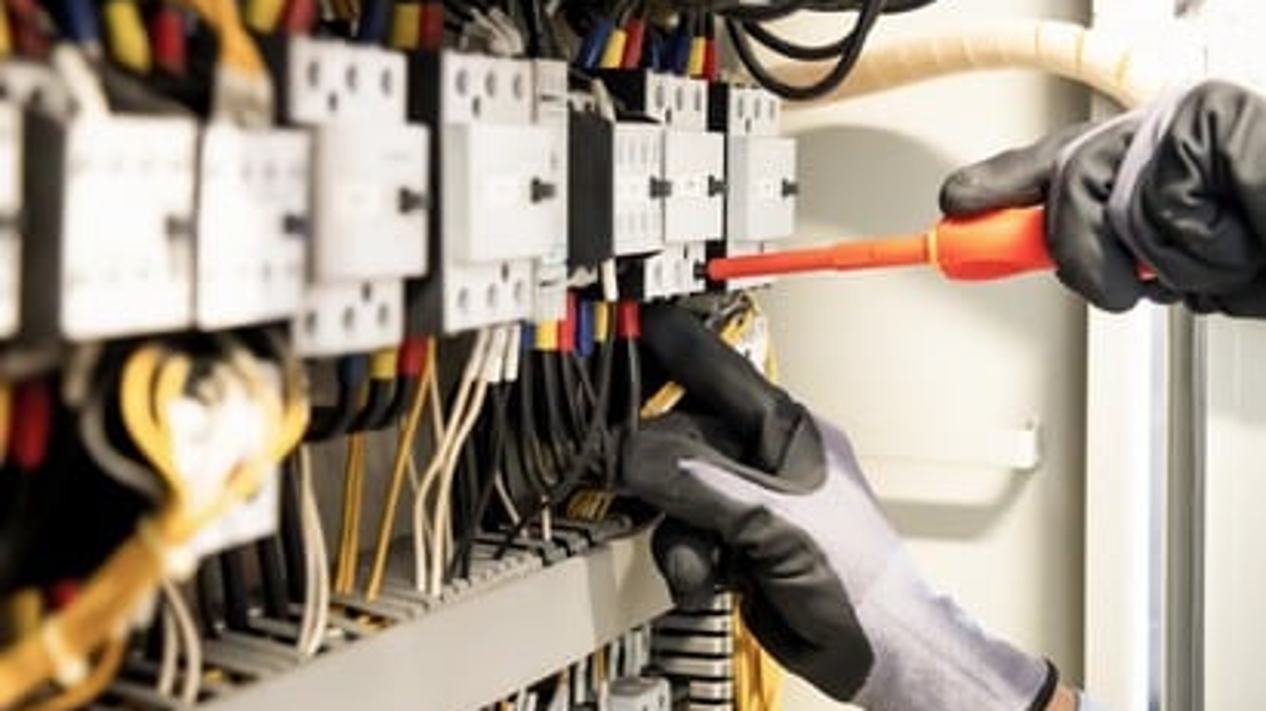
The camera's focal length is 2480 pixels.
I need to know which of the yellow wire at (401, 469) and the white conduit tube is farther from the camera.
Answer:
the white conduit tube
Width of the yellow wire at (401, 469) please.
Answer:
3 mm
Can you tell me whether the white wire at (438, 463) or the electrical contactor block at (358, 192) is closer to the camera?
Answer:
the electrical contactor block
